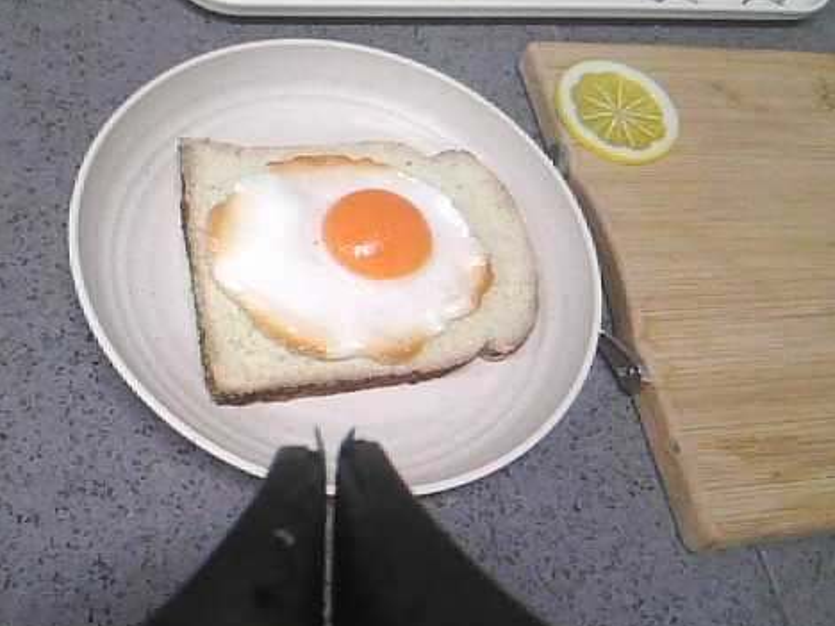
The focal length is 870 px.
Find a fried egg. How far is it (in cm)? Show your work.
Location: (345, 255)
Opposite edges: (274, 162), (419, 352)
Apparent size = √((419 − 274)² + (352 − 162)²) = 239 px
Real size ≈ 9.2 cm
Depth = focal length × real size / apparent size = 870 × 9.2 / 239 = 33.5 cm
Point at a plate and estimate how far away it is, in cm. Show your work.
Location: (455, 427)
Opposite edges: (71, 233), (597, 291)
Apparent size = √((597 − 71)² + (291 − 233)²) = 529 px
Real size ≈ 19.6 cm
Depth = focal length × real size / apparent size = 870 × 19.6 / 529 = 32.2 cm
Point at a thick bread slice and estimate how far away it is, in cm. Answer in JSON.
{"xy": [248, 368], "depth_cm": 29.9}
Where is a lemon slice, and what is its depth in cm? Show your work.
Location: (614, 106)
Opposite edges: (559, 82), (676, 140)
Apparent size = √((676 − 559)² + (140 − 82)²) = 131 px
Real size ≈ 6.0 cm
Depth = focal length × real size / apparent size = 870 × 6.0 / 131 = 39.8 cm
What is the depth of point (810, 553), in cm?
32.9
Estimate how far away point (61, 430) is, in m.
0.292
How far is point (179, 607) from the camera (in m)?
0.078
